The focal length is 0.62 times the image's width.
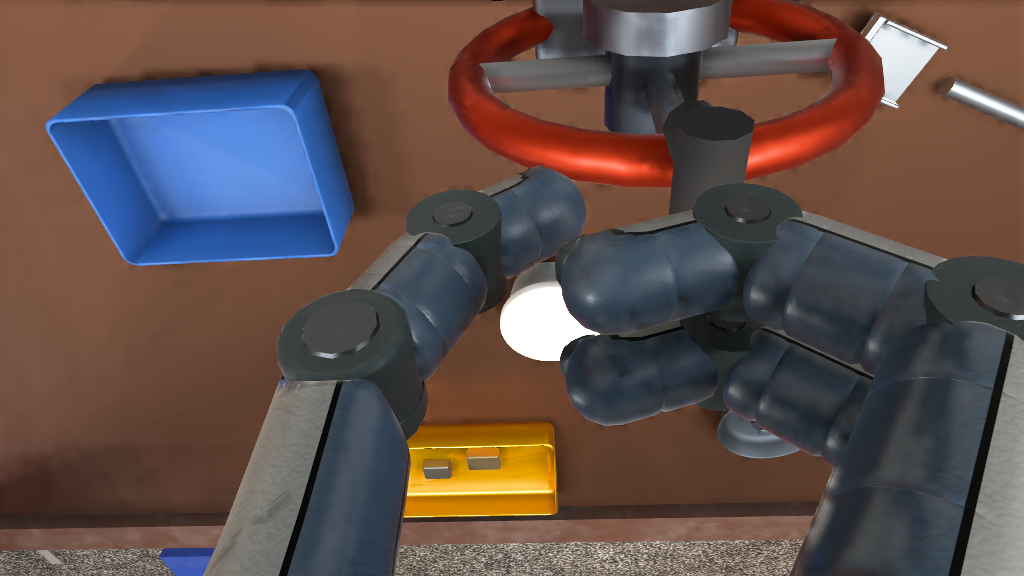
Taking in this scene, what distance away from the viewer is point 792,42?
0.768 feet

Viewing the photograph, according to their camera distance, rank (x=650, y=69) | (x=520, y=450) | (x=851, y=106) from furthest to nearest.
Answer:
(x=520, y=450), (x=650, y=69), (x=851, y=106)

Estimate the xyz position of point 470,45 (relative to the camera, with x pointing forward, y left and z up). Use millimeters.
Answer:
(253, 16, 95)

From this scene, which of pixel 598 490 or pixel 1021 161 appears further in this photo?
pixel 598 490

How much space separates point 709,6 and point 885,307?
16.5cm

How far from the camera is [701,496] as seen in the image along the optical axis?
33.26 inches

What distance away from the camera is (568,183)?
110 millimetres

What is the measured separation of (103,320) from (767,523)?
2.707ft

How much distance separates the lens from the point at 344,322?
0.08m

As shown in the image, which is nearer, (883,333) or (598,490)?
(883,333)

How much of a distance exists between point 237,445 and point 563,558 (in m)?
2.21

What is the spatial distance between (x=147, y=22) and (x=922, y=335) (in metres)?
0.54

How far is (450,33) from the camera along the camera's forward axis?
463 mm

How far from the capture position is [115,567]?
9.453ft

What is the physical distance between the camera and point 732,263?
80 millimetres

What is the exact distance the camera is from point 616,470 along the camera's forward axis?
2.663 ft

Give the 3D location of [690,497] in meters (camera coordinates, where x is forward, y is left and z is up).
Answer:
(0.847, -0.235, -0.275)

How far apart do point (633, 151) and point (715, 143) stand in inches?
1.54

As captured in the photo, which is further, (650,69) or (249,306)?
(249,306)

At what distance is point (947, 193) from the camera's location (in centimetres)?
53.7

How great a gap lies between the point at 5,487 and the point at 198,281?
0.54m

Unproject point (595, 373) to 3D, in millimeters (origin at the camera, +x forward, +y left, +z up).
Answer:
(92, -12, -12)

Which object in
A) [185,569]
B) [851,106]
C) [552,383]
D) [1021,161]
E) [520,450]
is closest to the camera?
[851,106]
